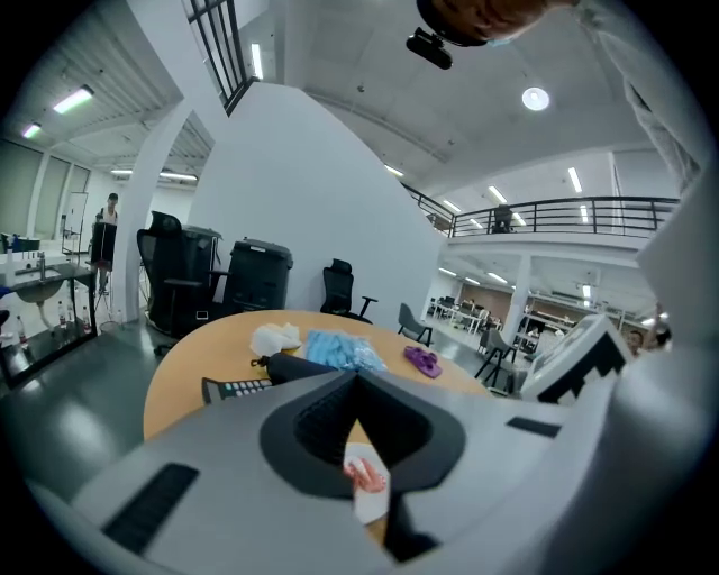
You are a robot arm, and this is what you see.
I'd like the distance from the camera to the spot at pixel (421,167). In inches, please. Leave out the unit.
168.8

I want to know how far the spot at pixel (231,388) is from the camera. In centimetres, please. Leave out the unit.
23.3

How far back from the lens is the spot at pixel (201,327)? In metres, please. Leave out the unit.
0.403

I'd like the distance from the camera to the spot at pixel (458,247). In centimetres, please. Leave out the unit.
411.6

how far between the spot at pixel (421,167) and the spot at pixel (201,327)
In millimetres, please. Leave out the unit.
5880

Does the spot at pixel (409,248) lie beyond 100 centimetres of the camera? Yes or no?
yes

